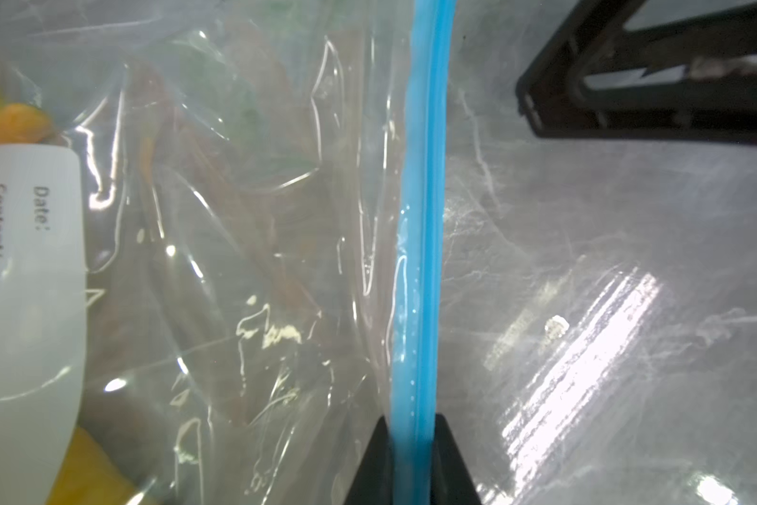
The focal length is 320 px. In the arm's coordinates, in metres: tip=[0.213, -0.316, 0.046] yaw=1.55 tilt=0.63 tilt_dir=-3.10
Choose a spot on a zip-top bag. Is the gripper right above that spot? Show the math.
Zip-top bag: at (243, 207)
Spot straight below the gripper: (414, 431)
Gap right in the picture ~ -0.075 m
Gap up in the picture ~ 0.073 m
Picture right, in the arm's axes = (cos(yaw), sin(yaw)) = (cos(1.55), sin(1.55)) = (0.021, 1.000)
Picture up, in the arm's axes = (-sin(yaw), cos(yaw)) = (-1.000, 0.021)
Move = gap right * picture right + gap up * picture up = -0.075 * (0.021, 1.000) + 0.073 * (-1.000, 0.021) = (-0.075, -0.073) m
Goal = tip + move = (0.213, -0.316) + (-0.075, -0.073) = (0.138, -0.389) m
Length of the move = sqrt((-0.075)**2 + (-0.073)**2) = 0.105 m
Lined up (within 0.02 m)? 0.105 >= 0.02, so no
